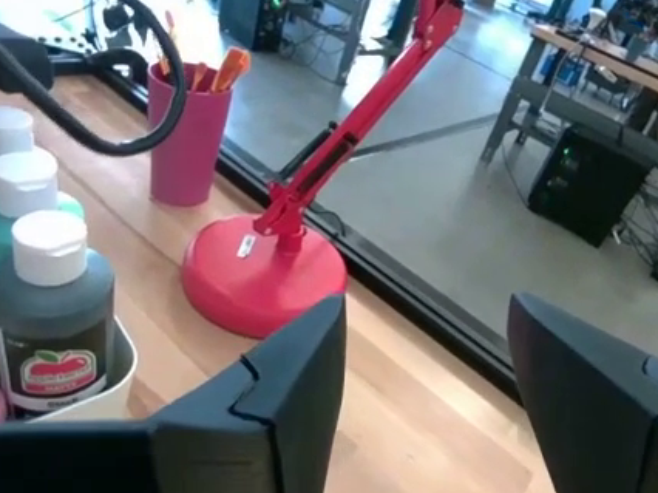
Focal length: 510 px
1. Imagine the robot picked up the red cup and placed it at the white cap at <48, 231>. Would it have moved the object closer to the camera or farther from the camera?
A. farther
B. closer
B. closer
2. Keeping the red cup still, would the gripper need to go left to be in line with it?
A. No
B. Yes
B. Yes
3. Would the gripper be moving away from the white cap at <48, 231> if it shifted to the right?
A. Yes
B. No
A. Yes
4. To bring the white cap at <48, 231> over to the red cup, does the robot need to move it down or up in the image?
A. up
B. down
A. up
